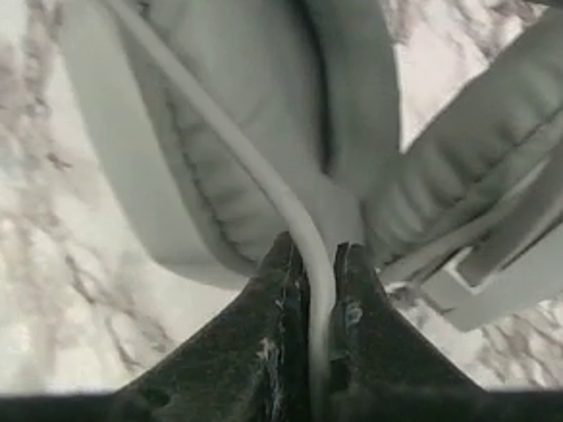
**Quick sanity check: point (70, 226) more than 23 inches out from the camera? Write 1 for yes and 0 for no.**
0

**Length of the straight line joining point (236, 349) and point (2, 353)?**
About 14.7 inches.

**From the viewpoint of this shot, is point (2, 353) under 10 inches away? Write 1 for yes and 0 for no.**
0

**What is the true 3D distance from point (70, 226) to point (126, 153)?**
About 10.8 inches.

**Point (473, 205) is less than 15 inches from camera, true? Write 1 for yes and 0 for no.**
1

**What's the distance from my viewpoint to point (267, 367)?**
About 3.4 inches.

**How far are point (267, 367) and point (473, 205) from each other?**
About 4.1 inches.

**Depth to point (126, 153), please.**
About 7.2 inches.

